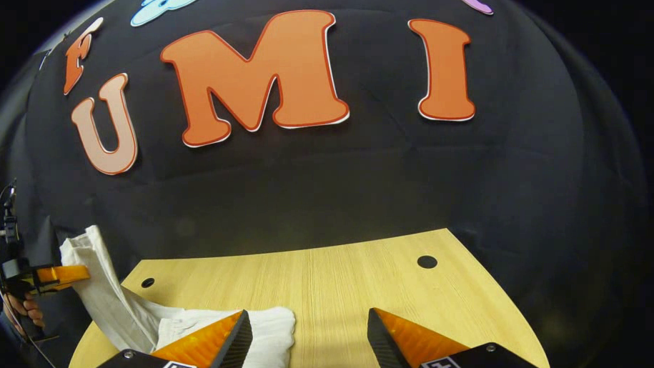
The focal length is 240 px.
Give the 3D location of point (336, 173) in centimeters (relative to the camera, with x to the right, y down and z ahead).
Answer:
(2.2, -2.7, 54.4)

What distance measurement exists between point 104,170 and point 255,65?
0.55 meters

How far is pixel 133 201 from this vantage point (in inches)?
21.00

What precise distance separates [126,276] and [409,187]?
3.858ft

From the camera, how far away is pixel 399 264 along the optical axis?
21.15 inches

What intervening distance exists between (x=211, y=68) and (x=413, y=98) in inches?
16.23

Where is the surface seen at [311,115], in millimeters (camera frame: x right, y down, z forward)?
(-26, -161, 465)

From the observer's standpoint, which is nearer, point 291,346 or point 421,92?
point 291,346

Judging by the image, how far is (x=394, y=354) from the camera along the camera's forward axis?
0.254 feet

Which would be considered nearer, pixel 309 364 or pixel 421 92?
pixel 309 364

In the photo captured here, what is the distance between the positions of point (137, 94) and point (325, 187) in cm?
53.6

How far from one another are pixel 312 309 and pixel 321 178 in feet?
1.09

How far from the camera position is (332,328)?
1.220 feet

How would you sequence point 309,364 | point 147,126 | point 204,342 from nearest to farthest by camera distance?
point 204,342 < point 309,364 < point 147,126

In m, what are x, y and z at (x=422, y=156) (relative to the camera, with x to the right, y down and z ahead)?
(0.226, -0.084, 0.532)

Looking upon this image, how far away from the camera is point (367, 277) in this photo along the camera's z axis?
0.51 meters

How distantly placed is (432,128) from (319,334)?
0.55 meters

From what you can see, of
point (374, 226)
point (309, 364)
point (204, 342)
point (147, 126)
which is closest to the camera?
point (204, 342)

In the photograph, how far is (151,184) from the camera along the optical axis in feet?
1.68

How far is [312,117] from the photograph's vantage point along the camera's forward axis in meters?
0.47

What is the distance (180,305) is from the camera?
444 millimetres

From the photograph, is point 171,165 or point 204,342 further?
point 171,165

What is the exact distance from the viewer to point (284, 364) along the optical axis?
10.88 inches
